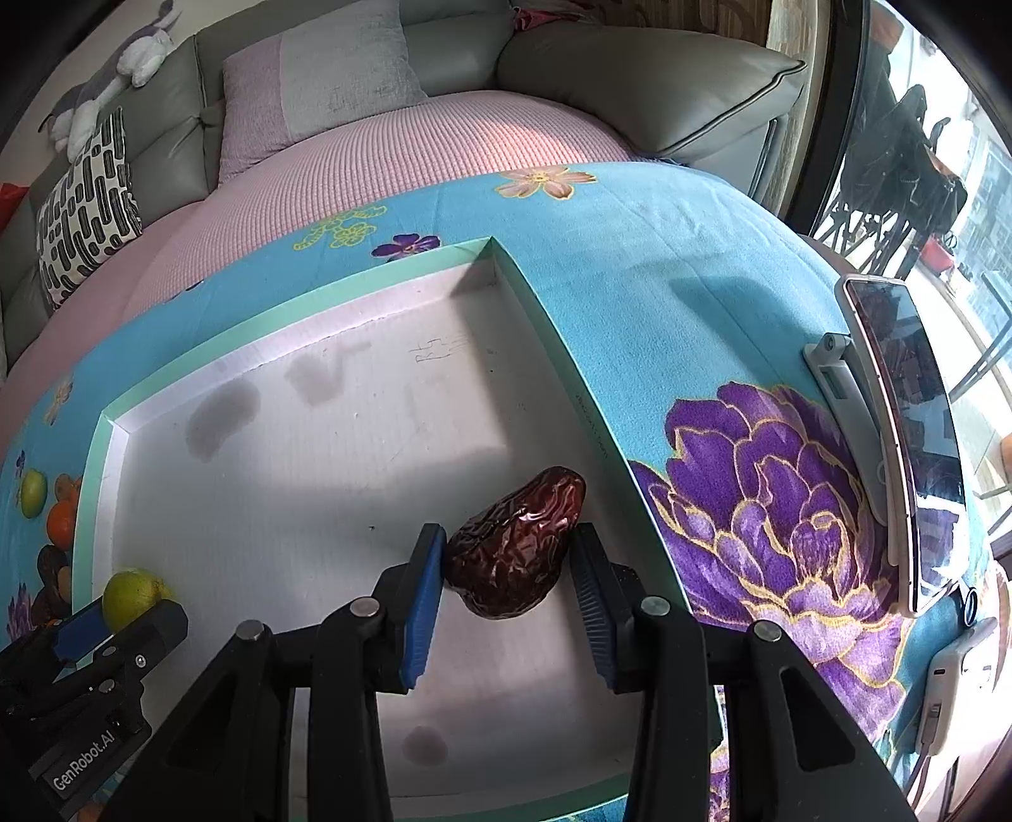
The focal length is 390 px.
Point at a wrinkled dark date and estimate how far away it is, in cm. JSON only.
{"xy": [504, 558], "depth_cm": 10.5}
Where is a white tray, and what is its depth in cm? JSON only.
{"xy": [283, 463], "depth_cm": 16.1}
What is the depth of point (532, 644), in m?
0.12
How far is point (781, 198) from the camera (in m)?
0.53
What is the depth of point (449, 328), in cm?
19.2
